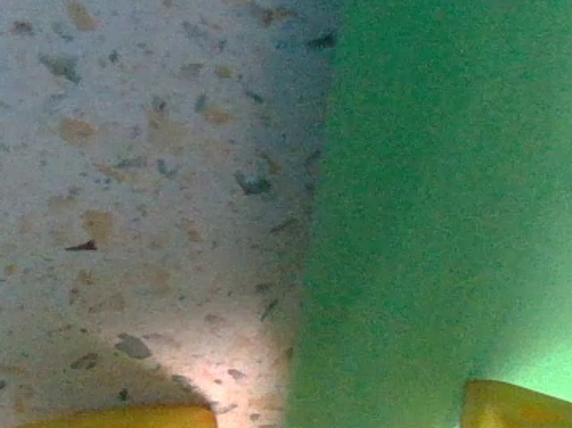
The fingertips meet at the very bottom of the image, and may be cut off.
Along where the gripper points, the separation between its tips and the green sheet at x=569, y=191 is 0.5 cm.
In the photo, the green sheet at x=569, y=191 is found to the right of the gripper.
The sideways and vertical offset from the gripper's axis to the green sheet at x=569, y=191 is 3.3 cm to the right and 3.5 cm up.
